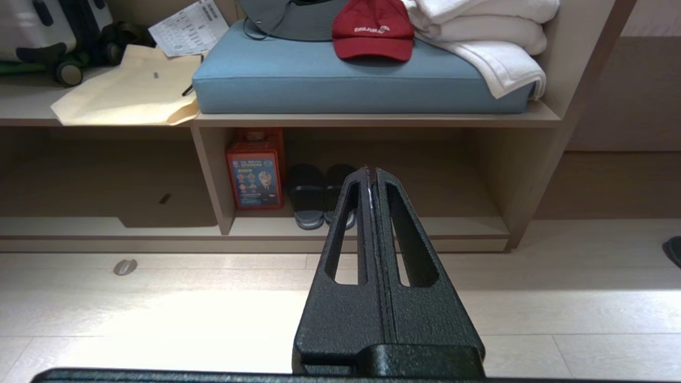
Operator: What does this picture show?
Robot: A black gripper is in front of a low wooden shelf unit that holds a blue cushion with caps and white towels on it, some papers, part of a suitcase, a red box and dark footwear.
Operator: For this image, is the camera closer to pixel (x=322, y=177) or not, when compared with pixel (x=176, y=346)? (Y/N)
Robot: N
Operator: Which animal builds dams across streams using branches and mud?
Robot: Beavers build dams across streams using branches and mud.
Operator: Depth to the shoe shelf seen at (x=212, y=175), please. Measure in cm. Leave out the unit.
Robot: 83.4
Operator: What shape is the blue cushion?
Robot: The blue cushion is a flat rectangular block.
